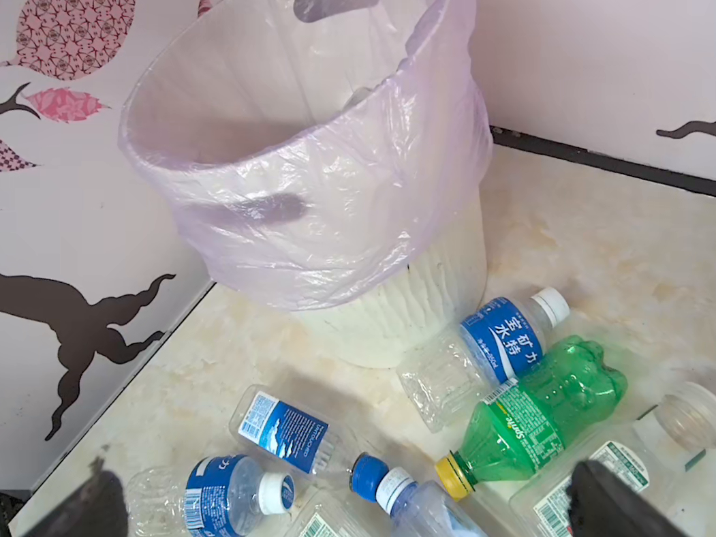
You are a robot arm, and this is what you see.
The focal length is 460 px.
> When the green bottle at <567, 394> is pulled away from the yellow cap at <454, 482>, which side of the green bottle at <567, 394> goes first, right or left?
right
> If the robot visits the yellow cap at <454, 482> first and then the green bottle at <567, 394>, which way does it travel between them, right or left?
right
